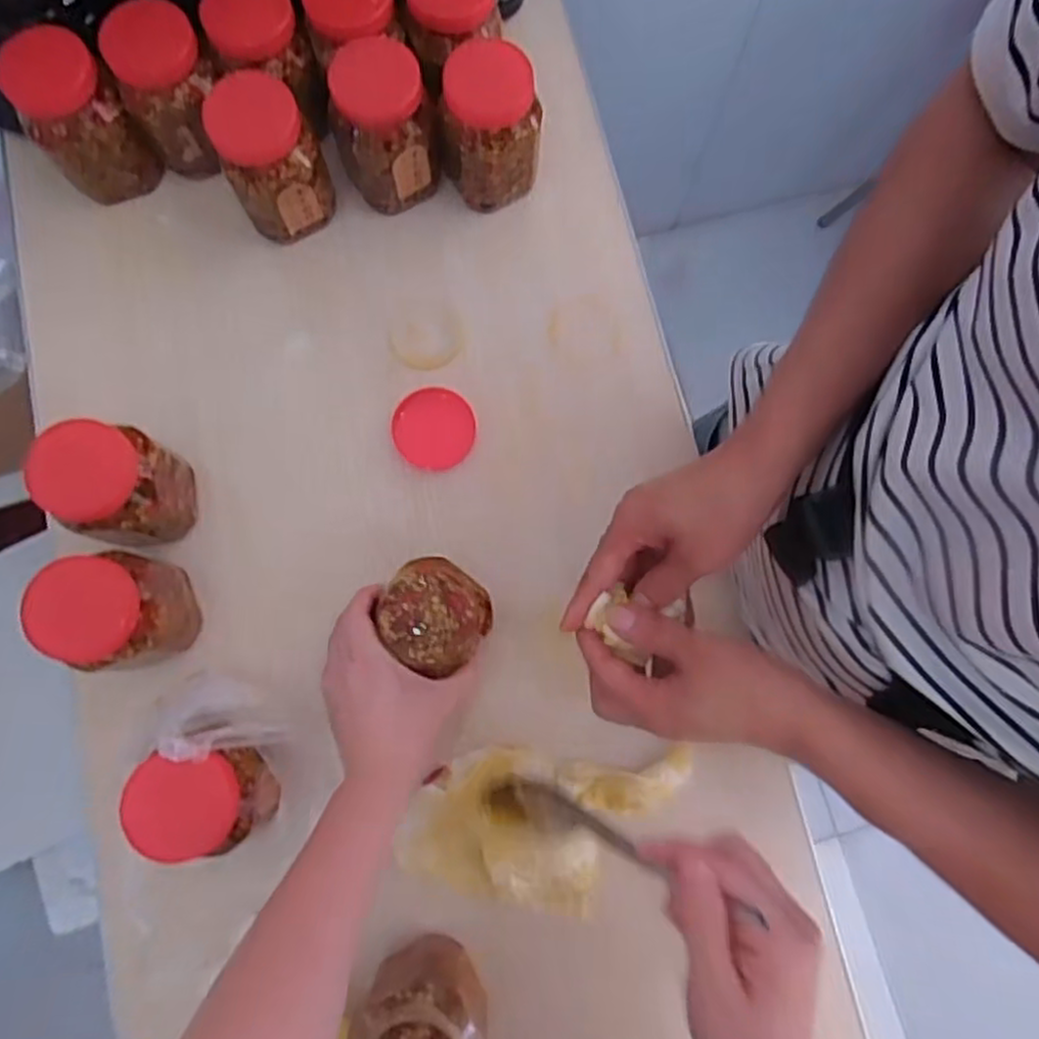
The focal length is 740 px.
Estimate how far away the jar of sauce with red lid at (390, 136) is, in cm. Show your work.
Endpoints: (357, 39), (405, 210)
Actual size ≈ 14.8 cm
Size in pixels = √((405 − 357)² + (210 − 39)²) = 178 px
Depth = focal length × actual size ÷ size in pixels = 740 × 14.8 ÷ 178 = 61.5 cm
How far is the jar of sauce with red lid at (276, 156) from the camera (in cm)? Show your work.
Endpoints: (225, 74), (312, 233)
Actual size ≈ 14.9 cm
Size in pixels = √((312 − 225)² + (233 − 74)²) = 181 px
Depth = focal length × actual size ÷ size in pixels = 740 × 14.9 ÷ 181 = 60.9 cm
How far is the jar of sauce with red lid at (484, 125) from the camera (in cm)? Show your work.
Endpoints: (481, 37), (494, 211)
Actual size ≈ 14.8 cm
Size in pixels = √((494 − 481)² + (211 − 37)²) = 174 px
Depth = focal length × actual size ÷ size in pixels = 740 × 14.8 ÷ 174 = 62.9 cm
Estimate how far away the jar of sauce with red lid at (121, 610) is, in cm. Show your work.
Endpoints: (19, 621), (196, 597)
Actual size ≈ 12.7 cm
Size in pixels = √((196 − 19)² + (621 − 597)²) = 179 px
Depth = focal length × actual size ÷ size in pixels = 740 × 12.7 ÷ 179 = 52.5 cm
